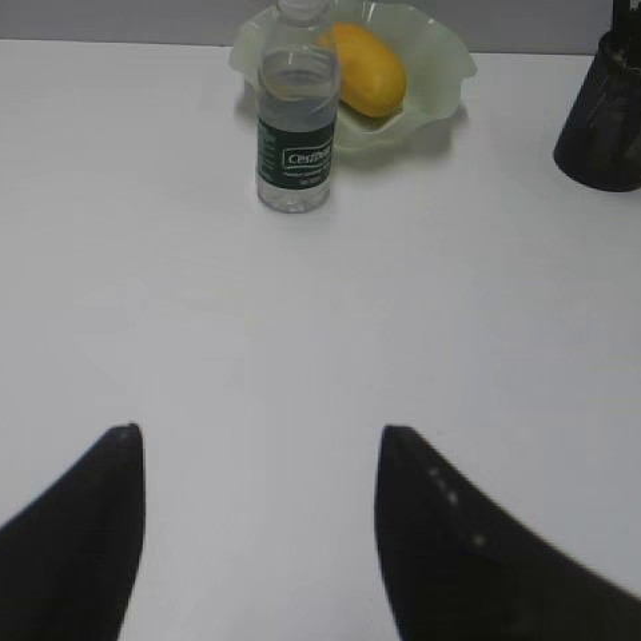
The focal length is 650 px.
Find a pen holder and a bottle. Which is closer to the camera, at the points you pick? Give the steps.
Pen holder: at (616, 134), depth: about 50.8 cm
Bottle: at (299, 66), depth: about 44.0 cm
Comparison: 44.0 < 50.8
Answer: bottle
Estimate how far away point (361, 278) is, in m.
0.47
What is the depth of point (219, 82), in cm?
64.6
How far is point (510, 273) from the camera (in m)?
0.48
